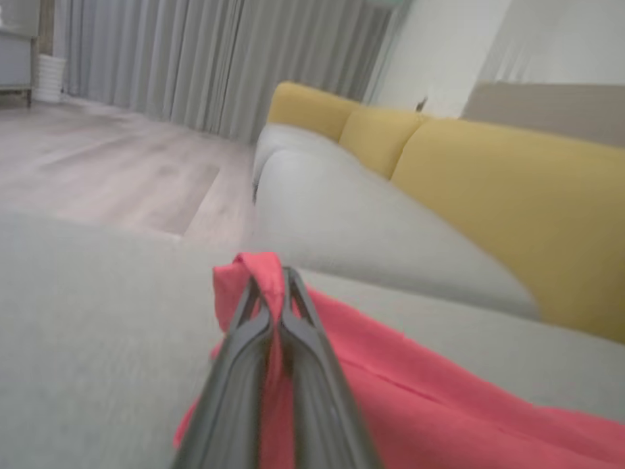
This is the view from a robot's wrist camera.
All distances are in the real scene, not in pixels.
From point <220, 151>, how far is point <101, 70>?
1.60 m
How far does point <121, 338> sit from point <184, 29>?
3.54 m
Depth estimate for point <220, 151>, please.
2.66 m
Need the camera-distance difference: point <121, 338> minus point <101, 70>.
-2.76 m
